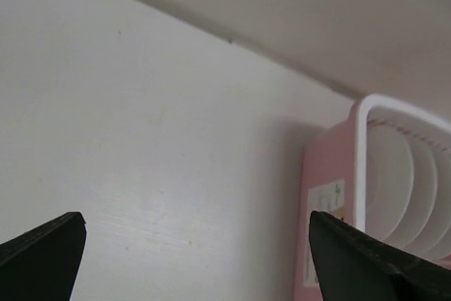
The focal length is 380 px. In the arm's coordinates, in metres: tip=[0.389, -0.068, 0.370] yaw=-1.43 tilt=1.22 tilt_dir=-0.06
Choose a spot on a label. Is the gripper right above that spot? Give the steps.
Label: pixel (325, 197)
Where the gripper would land: (65, 264)
Offset right in the picture ≈ 0.341 m
Offset up in the picture ≈ 0.098 m
Picture right, in the arm's axes = (cos(yaw), sin(yaw)) = (cos(-1.43), sin(-1.43)) = (0.140, -0.990)
Picture up, in the arm's axes = (-sin(yaw), cos(yaw)) = (0.990, 0.140)
Move = offset right · picture right + offset up · picture up = 0.341 · (0.140, -0.990) + 0.098 · (0.990, 0.140) = (0.145, -0.324) m
Goal = tip + move = (0.389, -0.068) + (0.145, -0.324) = (0.534, -0.392) m
Distance to move = √(0.145² + (-0.324)²) = 0.355 m
Lined up (within 0.02 m)? 0.355 ≥ 0.02, so no
